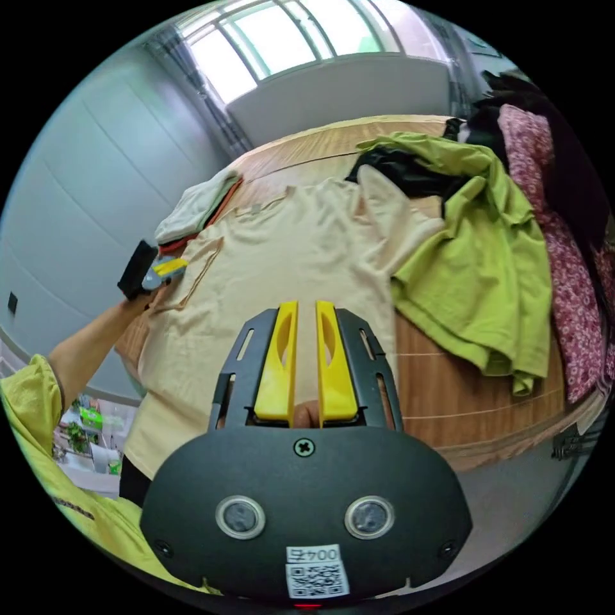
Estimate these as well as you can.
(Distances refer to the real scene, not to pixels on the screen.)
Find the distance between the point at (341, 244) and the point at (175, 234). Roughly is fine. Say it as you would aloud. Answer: Sixty-two centimetres
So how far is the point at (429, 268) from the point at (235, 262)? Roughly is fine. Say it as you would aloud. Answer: Thirty-six centimetres
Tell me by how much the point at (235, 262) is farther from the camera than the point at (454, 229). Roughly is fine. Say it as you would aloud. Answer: Sixteen centimetres
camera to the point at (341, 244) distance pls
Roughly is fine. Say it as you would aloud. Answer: Twenty-seven centimetres
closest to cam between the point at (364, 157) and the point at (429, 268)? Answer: The point at (429, 268)
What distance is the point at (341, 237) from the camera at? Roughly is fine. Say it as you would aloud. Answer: Twenty-eight centimetres
